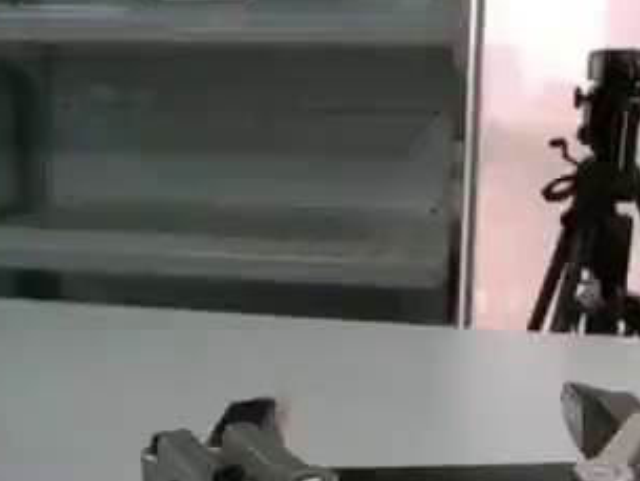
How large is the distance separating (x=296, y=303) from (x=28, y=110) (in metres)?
0.685

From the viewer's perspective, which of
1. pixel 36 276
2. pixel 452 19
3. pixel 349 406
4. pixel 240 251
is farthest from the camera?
pixel 36 276

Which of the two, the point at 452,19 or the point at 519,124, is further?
the point at 519,124

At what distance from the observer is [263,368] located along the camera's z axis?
1.723 ft

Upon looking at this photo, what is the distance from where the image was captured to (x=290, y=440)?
419 millimetres

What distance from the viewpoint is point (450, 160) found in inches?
53.55

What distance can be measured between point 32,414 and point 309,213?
99.3cm

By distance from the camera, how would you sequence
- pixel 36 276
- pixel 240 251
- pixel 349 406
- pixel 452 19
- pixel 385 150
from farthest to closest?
pixel 36 276 → pixel 385 150 → pixel 240 251 → pixel 452 19 → pixel 349 406

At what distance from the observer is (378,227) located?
130.2 cm

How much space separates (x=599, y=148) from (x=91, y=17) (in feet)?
2.664

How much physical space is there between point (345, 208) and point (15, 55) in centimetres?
72.4

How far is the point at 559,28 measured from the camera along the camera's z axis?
141.3 centimetres

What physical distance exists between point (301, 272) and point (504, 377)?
2.058ft

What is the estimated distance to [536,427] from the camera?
418 mm

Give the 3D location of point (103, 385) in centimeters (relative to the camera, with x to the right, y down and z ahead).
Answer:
(-14.8, 10.1, 50.6)

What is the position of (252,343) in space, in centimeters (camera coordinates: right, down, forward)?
(-5.2, 8.4, 57.6)

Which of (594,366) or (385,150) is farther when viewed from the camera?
(385,150)

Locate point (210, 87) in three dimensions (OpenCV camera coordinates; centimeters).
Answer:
(-21.4, -30.8, 145.5)

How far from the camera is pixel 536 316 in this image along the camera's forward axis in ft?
4.376

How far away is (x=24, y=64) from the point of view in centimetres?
150.5

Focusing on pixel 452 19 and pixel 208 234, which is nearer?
pixel 452 19

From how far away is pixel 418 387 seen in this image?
0.481 metres

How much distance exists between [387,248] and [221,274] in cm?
27.1
